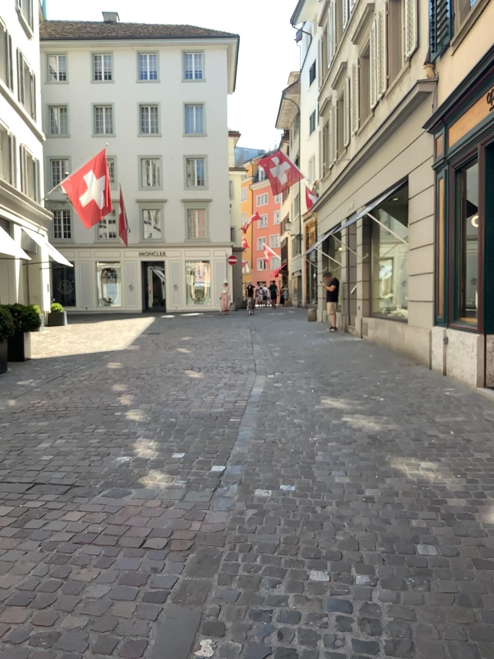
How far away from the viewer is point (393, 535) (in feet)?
9.03

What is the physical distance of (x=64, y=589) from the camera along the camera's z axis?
2303mm

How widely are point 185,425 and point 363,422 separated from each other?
61.8 inches

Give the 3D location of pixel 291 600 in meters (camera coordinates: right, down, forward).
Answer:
(0.17, 1.09, 2.22)

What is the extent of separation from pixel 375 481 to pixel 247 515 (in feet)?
3.13

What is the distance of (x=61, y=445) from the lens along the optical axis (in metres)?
4.31

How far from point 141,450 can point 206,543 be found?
1.58 m

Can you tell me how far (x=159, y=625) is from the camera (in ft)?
6.75

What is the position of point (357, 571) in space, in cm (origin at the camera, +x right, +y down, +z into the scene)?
(48, 107, 242)

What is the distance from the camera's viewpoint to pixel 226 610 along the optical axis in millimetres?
2152

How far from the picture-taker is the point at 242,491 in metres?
3.34

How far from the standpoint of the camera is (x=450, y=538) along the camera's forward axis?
2.72m

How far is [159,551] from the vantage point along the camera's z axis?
2604mm

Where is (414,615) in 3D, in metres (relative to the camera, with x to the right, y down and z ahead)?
(0.63, 1.10, 2.11)

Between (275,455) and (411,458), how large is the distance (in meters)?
0.97

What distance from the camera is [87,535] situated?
109 inches
